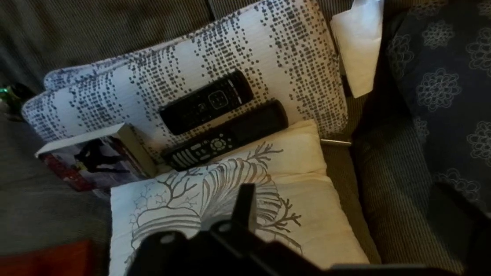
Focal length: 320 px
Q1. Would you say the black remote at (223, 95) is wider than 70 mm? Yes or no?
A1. No

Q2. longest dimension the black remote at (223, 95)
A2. 157 mm or so.

